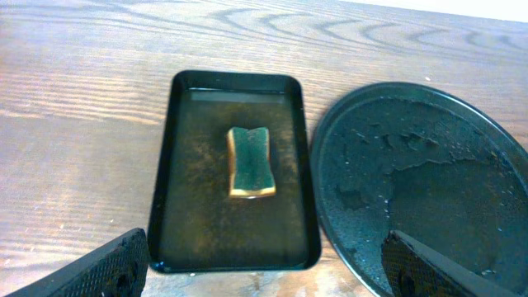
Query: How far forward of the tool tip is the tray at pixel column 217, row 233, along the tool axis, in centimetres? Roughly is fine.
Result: Roughly 17 cm.
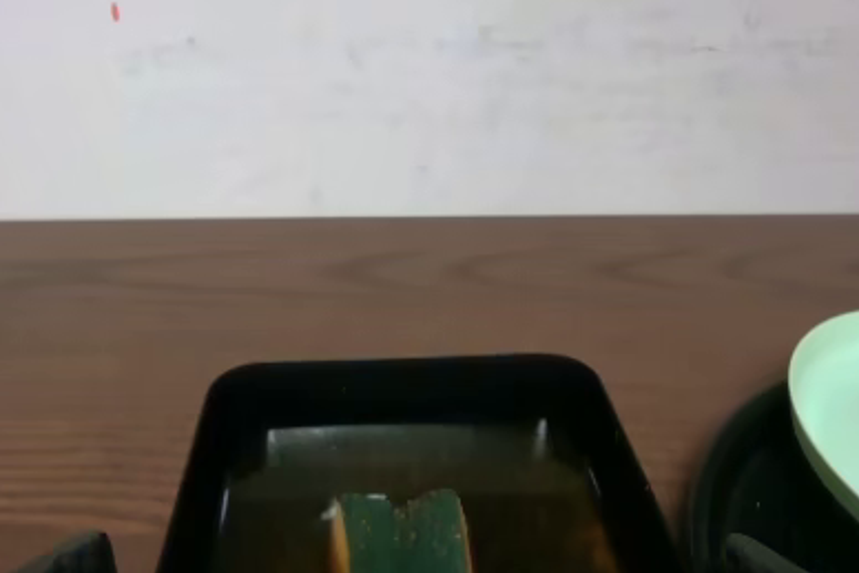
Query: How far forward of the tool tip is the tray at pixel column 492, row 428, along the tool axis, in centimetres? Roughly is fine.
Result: Roughly 24 cm.
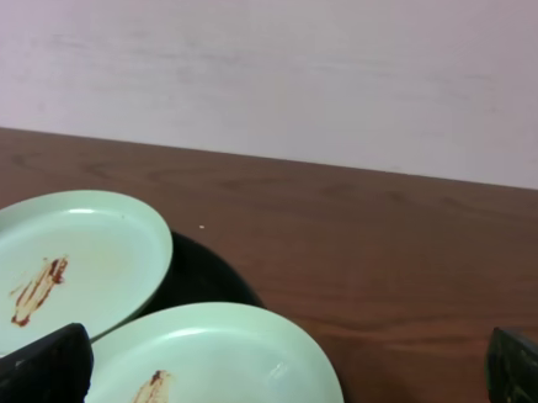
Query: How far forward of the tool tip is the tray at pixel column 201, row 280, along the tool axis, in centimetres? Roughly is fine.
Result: Roughly 23 cm.
